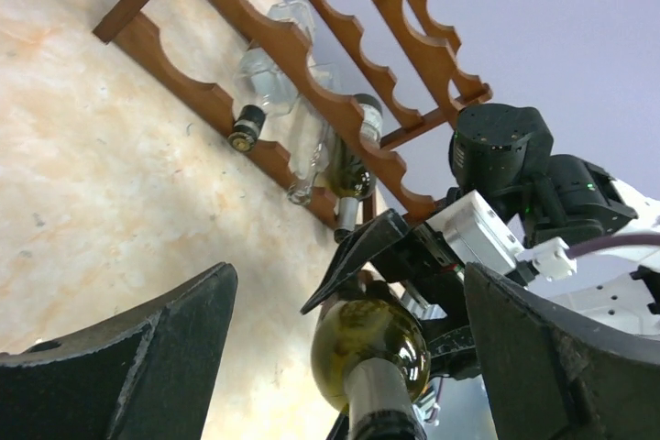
Question: What is the current distance between the fingertips and the bottle at [369, 361]? Report lengths in m. Roughly is fine. Number only.
Answer: 0.08

Question: Could you estimate how far the rack at [126, 27] is from the camera? Report lengths in m. Roughly is fine. Number only.
Answer: 0.37

Question: Relative to where the hand is now, is the rack at [126, 27] left or right?
Answer: left

